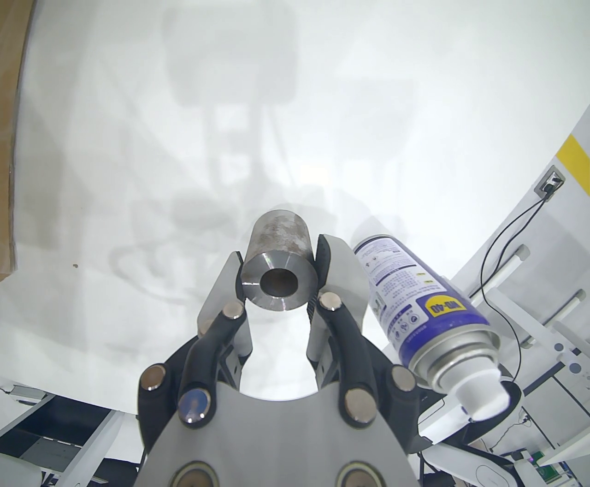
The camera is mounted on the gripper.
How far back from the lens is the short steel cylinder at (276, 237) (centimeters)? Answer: 10.9cm.
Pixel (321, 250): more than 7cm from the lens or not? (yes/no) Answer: Yes.
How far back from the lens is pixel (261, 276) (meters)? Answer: 0.104m.
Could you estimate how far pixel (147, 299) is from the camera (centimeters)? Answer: 19.1cm.
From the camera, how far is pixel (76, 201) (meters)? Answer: 0.148m.
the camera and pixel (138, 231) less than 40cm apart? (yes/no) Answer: Yes.
